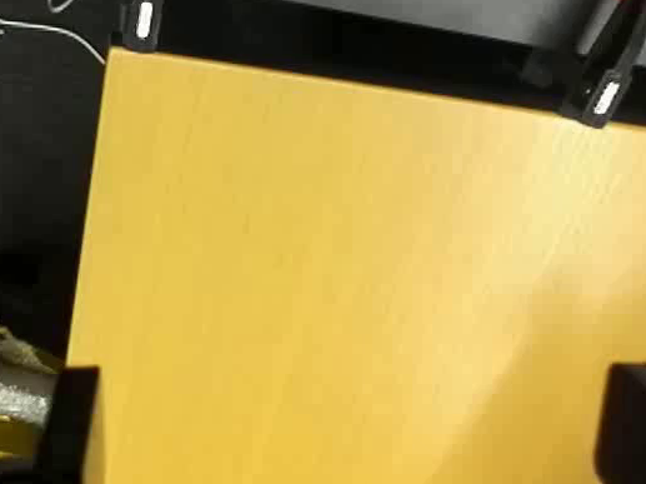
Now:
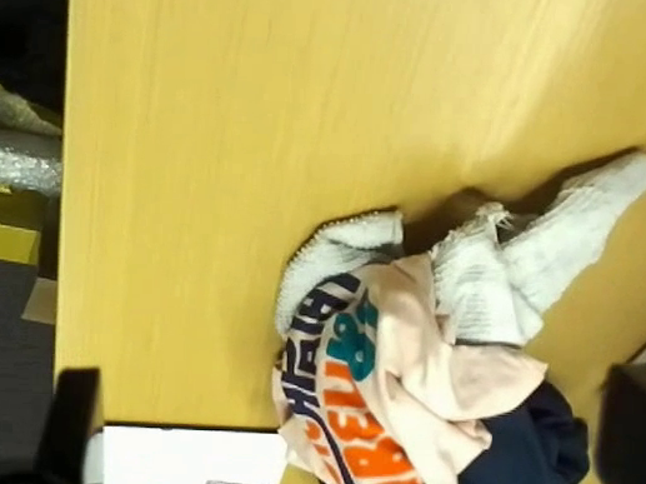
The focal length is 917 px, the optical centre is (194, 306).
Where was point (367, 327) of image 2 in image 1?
out of view
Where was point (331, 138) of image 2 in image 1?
[270, 481]
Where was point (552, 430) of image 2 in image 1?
out of view
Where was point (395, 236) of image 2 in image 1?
out of view
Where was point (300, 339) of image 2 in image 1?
out of view
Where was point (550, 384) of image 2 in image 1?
out of view
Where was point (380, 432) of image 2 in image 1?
out of view
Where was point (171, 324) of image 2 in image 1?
out of view
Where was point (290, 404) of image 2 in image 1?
out of view
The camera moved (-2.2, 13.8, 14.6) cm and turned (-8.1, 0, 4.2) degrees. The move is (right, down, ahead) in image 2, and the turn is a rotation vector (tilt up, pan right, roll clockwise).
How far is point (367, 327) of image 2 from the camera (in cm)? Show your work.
Match in image 1: out of view, so can't triangulate
Estimated depth ≈ 60.4 cm
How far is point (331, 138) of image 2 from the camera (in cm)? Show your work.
Match in image 1: (270, 481)
Lens distortion: small
Corrected for the turn = (270, 481) rotated by (8.1, 0, -4.2) degrees = (276, 344)
Parallax in y = 344 − 138 = 206 px
Pixels from centre = 344 − 306 = 38 px
Depth = (focal length × move down − pixels from centre × move ahead) / parallax = (917 × 13.8 − 38 × 14.6) / 206 = (12654.6 − 554.8) / 206 = 12099.8 / 206 = 58.7 cm
